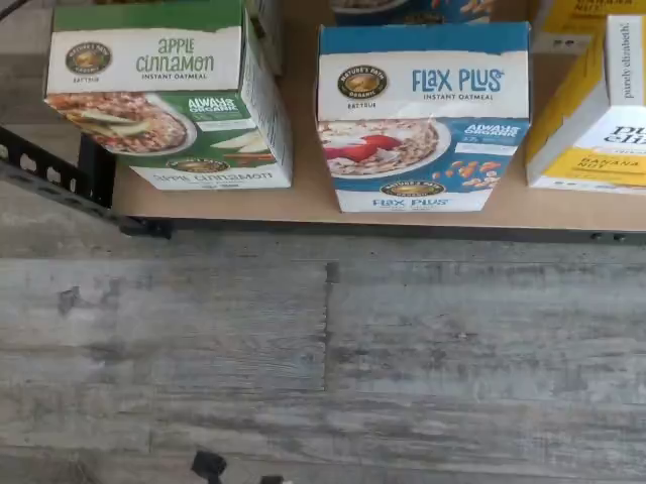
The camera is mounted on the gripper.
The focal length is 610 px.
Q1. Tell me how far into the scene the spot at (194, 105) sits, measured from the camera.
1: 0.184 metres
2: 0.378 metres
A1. 2

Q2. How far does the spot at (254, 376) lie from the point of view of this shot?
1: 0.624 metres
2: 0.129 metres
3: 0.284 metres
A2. 1

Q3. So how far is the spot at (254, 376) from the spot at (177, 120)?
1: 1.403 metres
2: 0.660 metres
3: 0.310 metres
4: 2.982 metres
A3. 3

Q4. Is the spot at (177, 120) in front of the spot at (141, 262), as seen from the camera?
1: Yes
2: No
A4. 1

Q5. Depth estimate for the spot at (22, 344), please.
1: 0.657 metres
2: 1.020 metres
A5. 1

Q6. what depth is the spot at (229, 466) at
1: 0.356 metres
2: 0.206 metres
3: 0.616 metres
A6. 3

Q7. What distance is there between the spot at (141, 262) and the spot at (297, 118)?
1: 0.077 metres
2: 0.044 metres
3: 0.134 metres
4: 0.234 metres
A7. 4

